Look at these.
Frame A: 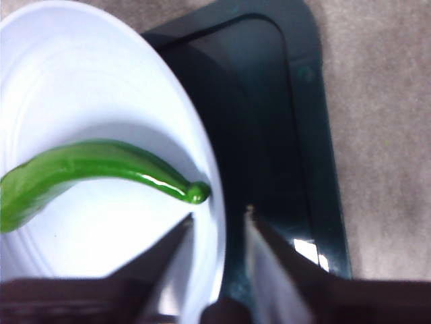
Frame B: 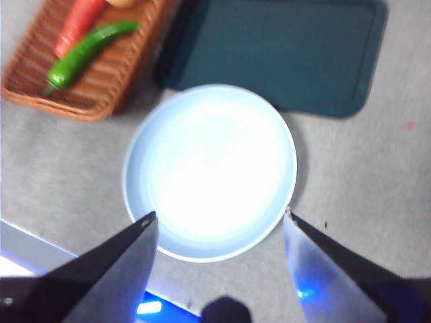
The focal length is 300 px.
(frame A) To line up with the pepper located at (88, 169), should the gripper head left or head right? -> left
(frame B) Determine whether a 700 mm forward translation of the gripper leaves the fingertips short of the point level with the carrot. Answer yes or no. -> no
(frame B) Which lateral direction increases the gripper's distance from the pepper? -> right
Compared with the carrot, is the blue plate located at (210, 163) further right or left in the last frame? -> right
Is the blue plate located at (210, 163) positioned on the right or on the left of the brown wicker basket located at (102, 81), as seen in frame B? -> right
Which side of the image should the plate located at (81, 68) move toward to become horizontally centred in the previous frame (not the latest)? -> right
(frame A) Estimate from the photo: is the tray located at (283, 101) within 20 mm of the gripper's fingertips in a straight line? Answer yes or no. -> no
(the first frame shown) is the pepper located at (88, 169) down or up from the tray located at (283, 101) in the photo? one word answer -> down
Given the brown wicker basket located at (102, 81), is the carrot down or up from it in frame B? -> up
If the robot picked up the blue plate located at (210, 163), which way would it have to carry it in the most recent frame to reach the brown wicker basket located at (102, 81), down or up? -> up
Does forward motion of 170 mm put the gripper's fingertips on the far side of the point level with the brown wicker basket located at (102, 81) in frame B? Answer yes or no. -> no
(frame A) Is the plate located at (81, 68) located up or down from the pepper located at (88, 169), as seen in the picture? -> up
